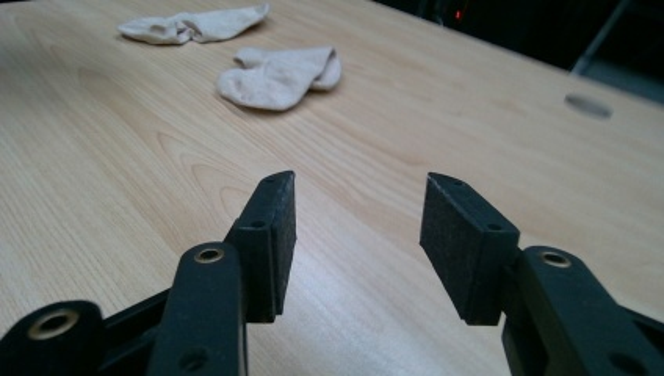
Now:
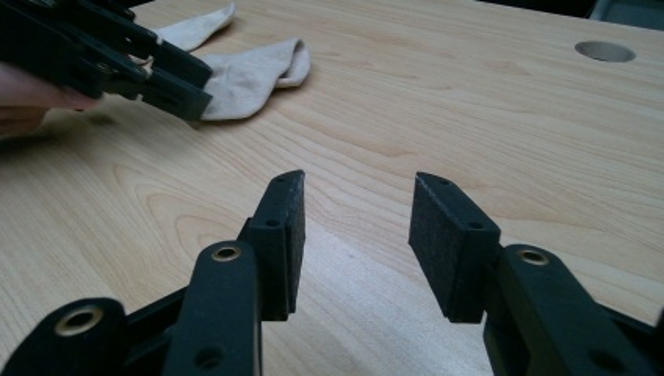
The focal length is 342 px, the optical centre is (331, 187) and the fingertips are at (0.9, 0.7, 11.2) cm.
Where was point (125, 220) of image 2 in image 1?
[173, 183]
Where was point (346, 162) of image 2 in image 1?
[372, 163]
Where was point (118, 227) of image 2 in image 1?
[166, 188]
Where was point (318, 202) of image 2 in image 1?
[348, 193]
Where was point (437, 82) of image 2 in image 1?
[449, 108]
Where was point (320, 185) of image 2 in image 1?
[349, 179]
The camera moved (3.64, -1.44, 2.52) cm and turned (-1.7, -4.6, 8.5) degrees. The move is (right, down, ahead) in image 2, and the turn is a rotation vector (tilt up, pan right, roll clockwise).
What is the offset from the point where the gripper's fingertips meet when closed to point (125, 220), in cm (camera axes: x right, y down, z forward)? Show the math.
In image 1: (173, 183)
Lens distortion: small
Without the rotation = (173, 183) rotated by (1.7, 4.6, -8.5) degrees = (205, 194)
Shift in x = 205 − 125 = 80 px
Pixels from centre = 205 − 331 = -126 px
Depth = (focal length × move right − pixels from centre × move ahead) / shift = (342 × 3.64 − (-126) × 2.52) / 80 = (1244.88 − (-317.52)) / 80 = 1562.4 / 80 = 19.5 cm
Right of the camera = (x − centre x) × depth / focal length = (125 − 331) × 19.5 / 342 = -11.7 cm
Down from the camera = (y − centre y) × depth / focal length = (220 − 187) × 19.5 / 342 = 1.9 cm
Offset = (right, down, depth) − fingertips = (-11.7, 1.9, 19.5) − (0.9, 0.7, 11.2) = (-12.6, 1.2, 8.3) cm
Is that point where the fingertips would close? no
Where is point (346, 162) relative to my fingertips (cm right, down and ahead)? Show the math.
In image 1: (372, 163)
Lens distortion: small
Without the rotation = (372, 163) rotated by (1.7, 4.6, -8.5) degrees = (395, 144)
Shift in x = 395 − 346 = 49 px
Pixels from centre = 395 − 331 = 64 px
Depth = (focal length × move right − pixels from centre × move ahead) / shift = (342 × 3.64 − 64 × 2.52) / 49 = (1244.88 − 161.28) / 49 = 1083.6 / 49 = 22.1 cm
Right of the camera = (x − centre x) × depth / focal length = (346 − 331) × 22.1 / 342 = 1.0 cm
Down from the camera = (y − centre y) × depth / focal length = (162 − 187) × 22.1 / 342 = -1.6 cm
Offset = (right, down, depth) − fingertips = (1.0, -1.6, 22.1) − (0.9, 0.7, 11.2) = (0.1, -2.3, 10.9) cm
Is that point where the fingertips would close? no
